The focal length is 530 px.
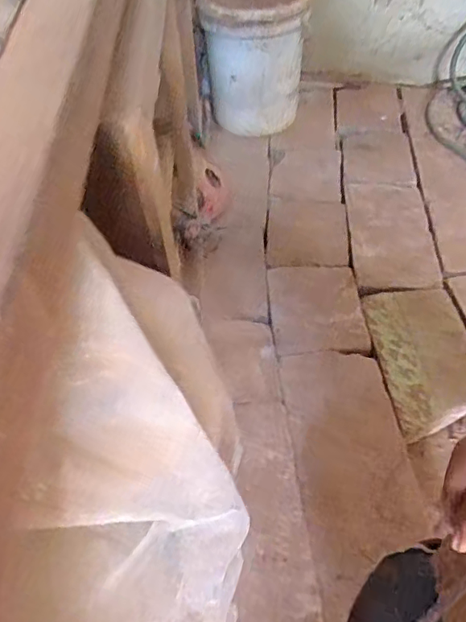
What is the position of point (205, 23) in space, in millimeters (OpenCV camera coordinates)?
(-72, -769, 1373)

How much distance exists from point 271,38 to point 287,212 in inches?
18.08

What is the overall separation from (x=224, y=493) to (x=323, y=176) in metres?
1.274

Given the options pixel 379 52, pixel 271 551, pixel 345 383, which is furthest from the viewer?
pixel 379 52

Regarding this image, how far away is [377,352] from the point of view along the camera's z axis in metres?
1.086

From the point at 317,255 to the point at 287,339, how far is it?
253mm

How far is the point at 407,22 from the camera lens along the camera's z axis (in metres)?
1.510

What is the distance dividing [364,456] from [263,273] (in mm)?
460

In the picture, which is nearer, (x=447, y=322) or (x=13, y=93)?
(x=13, y=93)

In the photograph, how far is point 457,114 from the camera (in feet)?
4.888

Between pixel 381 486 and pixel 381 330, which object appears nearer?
pixel 381 486

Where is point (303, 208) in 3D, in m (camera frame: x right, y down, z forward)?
(0.185, -0.266, 1.360)

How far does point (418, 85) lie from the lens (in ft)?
5.655

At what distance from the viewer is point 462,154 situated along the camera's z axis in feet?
4.625

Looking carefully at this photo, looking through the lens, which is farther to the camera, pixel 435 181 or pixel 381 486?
pixel 435 181

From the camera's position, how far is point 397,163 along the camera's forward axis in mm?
1404

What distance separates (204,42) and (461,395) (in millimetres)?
1117

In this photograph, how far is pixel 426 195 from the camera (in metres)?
1.339

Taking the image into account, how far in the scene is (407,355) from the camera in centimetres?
106.6

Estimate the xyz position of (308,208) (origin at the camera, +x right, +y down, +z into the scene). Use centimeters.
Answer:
(19.8, -26.9, 136.1)

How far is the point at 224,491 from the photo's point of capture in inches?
12.42

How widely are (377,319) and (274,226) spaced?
35.1 centimetres

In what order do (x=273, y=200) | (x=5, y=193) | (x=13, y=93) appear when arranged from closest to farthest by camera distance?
(x=5, y=193), (x=13, y=93), (x=273, y=200)
